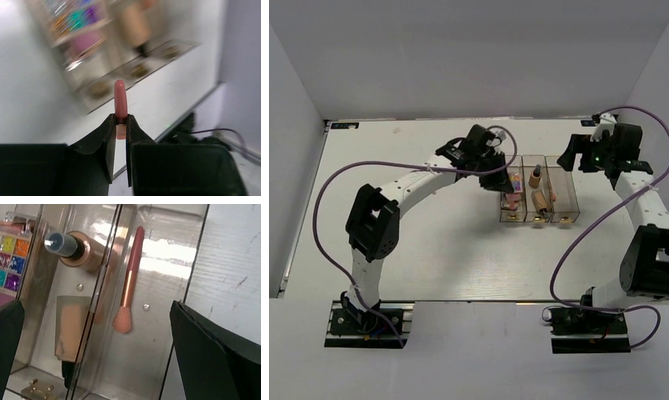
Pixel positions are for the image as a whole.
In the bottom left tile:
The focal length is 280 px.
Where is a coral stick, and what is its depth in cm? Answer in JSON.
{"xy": [130, 283], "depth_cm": 30.5}
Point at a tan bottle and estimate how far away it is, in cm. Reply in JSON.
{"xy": [73, 249], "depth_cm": 25.2}
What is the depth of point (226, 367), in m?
0.082
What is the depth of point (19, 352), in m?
0.326
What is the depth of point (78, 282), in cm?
32.8
